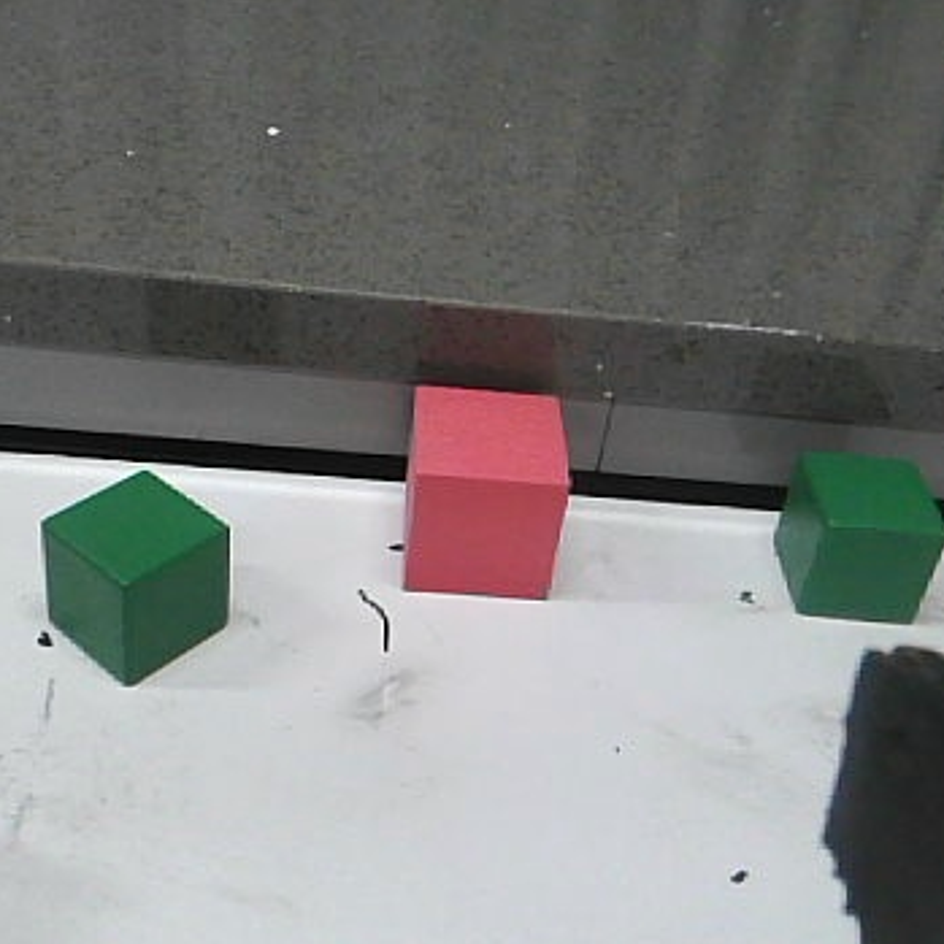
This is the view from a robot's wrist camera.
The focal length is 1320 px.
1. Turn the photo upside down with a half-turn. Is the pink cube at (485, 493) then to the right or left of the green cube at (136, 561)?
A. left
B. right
A
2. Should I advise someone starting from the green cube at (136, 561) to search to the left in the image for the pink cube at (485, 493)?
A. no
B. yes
A
